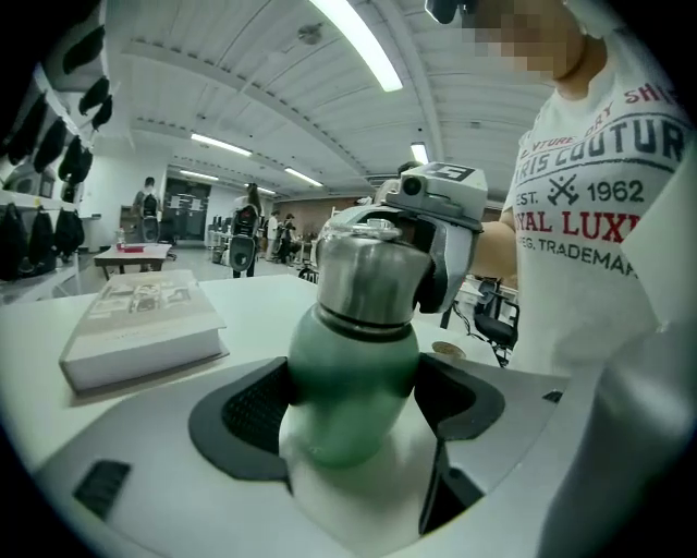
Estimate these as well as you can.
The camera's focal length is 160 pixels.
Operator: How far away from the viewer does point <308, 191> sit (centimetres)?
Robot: approx. 457.4 centimetres
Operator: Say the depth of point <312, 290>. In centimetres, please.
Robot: approx. 43.9 centimetres
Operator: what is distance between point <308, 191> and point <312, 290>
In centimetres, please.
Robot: approx. 502.4 centimetres
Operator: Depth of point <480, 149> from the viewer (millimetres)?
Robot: approx. 1817 millimetres
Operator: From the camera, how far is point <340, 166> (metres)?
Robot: approx. 3.607 metres
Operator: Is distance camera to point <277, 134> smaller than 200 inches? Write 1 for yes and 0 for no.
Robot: 1
